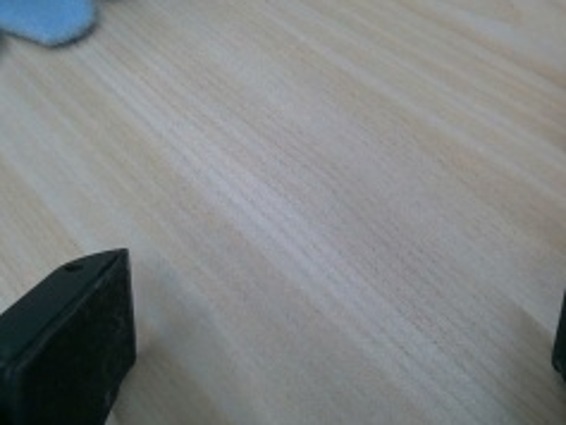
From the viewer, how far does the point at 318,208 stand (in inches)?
4.68

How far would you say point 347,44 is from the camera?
5.79 inches

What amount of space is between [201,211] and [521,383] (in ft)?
0.248

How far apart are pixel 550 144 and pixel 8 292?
0.425ft

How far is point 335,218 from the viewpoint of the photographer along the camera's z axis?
117 millimetres

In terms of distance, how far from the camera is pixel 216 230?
0.382 ft

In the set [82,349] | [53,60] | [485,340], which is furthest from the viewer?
[53,60]

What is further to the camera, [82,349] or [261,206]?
[261,206]

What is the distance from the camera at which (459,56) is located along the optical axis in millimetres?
144

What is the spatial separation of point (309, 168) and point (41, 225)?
6.2 cm

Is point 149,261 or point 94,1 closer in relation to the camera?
point 149,261

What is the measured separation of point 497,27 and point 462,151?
1.89 inches

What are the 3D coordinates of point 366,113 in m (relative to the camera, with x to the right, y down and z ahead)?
(0.021, -0.025, 0.134)

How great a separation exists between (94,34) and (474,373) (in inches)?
5.20

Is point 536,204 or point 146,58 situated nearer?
point 536,204

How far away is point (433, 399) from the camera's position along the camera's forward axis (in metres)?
0.096

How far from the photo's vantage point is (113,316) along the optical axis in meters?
0.077

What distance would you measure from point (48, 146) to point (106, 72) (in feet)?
0.088

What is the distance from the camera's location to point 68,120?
5.25 inches

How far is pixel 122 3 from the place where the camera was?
15.7cm

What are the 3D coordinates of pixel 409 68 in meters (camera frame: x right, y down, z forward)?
(0.034, -0.039, 0.142)

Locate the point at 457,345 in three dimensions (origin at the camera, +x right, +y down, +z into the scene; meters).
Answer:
(0.035, 0.027, 0.102)

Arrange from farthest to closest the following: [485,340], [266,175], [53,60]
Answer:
[53,60], [266,175], [485,340]
